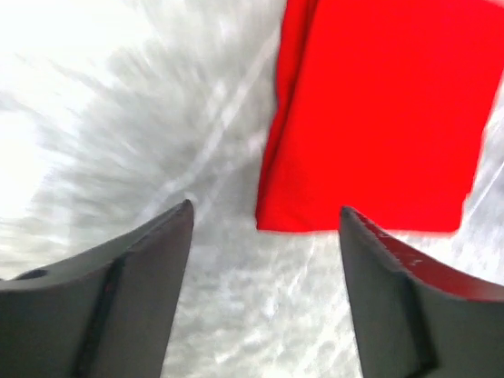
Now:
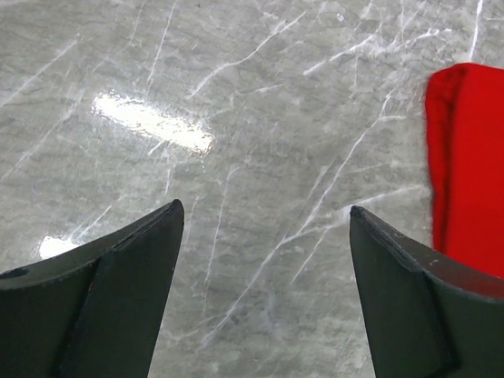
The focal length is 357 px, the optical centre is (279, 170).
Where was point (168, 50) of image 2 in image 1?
out of view
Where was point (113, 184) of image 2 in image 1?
out of view
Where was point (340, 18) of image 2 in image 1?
out of view
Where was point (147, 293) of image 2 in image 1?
on the gripper
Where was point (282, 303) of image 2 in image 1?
hidden
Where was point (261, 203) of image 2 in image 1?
[131, 139]
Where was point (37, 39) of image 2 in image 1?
out of view
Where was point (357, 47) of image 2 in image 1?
out of view
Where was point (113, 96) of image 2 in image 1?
out of view
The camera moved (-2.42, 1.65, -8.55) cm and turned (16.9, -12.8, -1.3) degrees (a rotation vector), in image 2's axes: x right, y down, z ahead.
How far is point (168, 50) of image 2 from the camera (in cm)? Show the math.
Same point in image 1: out of view, so can't triangulate
Estimated depth ≈ 28.9 cm
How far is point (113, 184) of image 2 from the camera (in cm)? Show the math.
Same point in image 1: out of view, so can't triangulate
Estimated depth ≈ 27.6 cm
